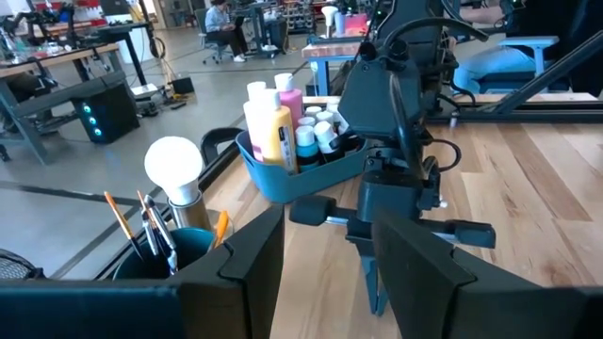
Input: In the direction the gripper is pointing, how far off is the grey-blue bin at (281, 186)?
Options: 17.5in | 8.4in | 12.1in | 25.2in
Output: 12.1in
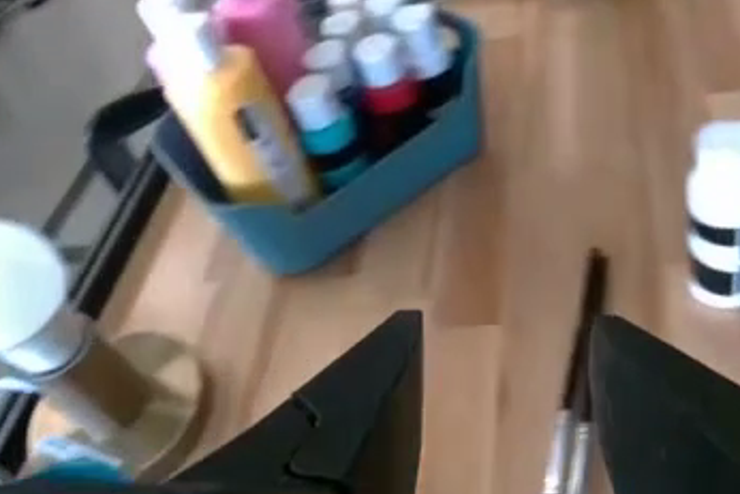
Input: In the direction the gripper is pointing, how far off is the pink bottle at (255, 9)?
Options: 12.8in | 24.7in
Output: 12.8in
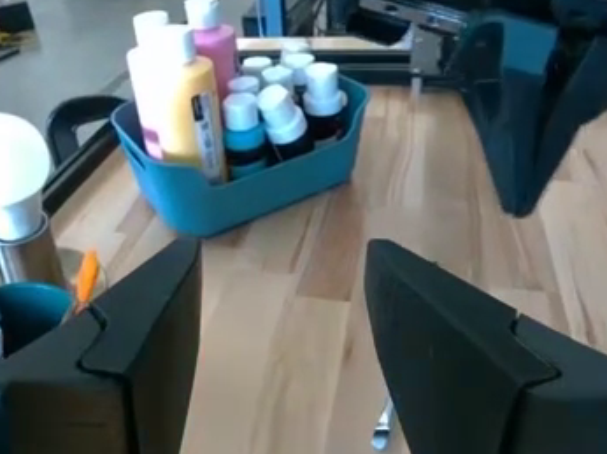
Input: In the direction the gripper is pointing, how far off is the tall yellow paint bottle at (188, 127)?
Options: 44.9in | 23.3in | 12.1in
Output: 12.1in
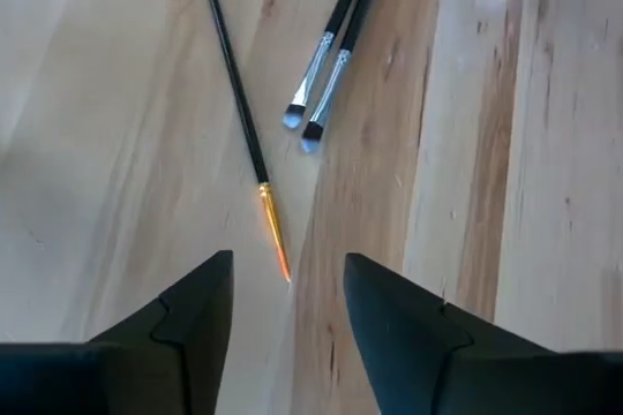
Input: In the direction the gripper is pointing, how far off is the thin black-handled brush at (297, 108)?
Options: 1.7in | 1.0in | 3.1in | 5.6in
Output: 3.1in
